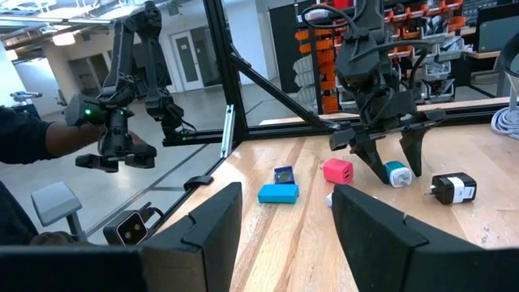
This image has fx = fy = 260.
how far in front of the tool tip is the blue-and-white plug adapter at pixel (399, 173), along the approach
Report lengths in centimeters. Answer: Approx. 26.3 cm.
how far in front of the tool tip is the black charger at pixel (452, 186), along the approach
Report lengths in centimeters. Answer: Approx. 19.7 cm.
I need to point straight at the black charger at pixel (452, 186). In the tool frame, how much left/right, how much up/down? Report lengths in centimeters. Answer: Right by 23.5 cm, down by 10.9 cm.
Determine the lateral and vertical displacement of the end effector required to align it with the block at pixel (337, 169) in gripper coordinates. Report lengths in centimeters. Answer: Right by 11.6 cm, down by 13.0 cm.
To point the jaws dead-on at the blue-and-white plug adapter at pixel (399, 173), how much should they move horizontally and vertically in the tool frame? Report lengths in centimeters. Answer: Right by 20.1 cm, down by 12.1 cm.
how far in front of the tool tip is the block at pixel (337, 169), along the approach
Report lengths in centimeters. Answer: Approx. 29.6 cm.
